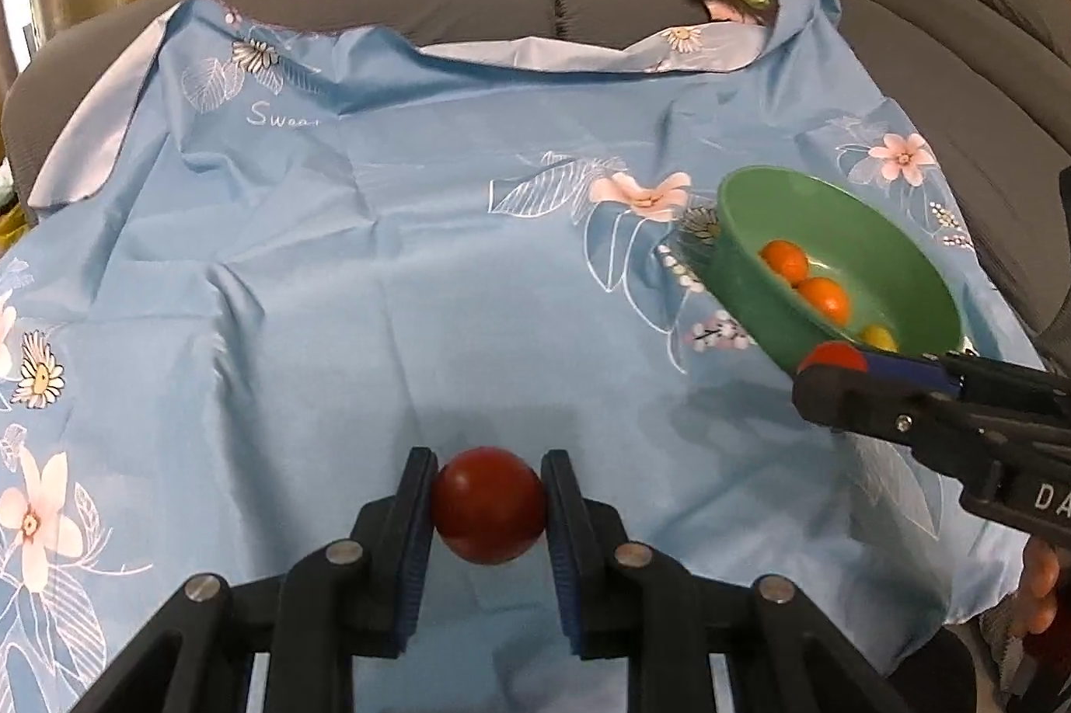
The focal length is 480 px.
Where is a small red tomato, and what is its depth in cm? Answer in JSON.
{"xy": [486, 496], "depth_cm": 10.0}
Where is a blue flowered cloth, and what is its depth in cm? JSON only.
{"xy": [301, 262], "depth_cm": 28.8}
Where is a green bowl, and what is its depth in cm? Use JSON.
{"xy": [849, 241], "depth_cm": 31.2}
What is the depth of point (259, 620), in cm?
6.2
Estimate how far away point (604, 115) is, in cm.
49.5
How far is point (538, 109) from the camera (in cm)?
49.1
